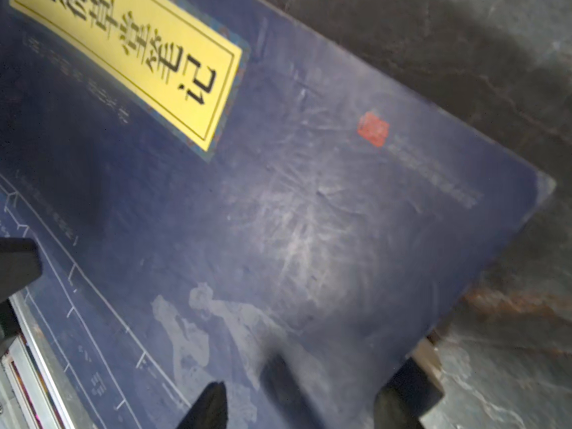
Still short of the yellow label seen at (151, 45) after the jaws advance 1 inch straight ahead? Write 1 for yes and 0 for no.

1

To grab the yellow label, do I steer left or right?

Left.

Is my end effector aligned on the blue board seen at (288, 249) inside 1 inch? Write 1 for yes and 0 for no.

0

how far away is the blue board from the camera in this shot

3.8 inches.

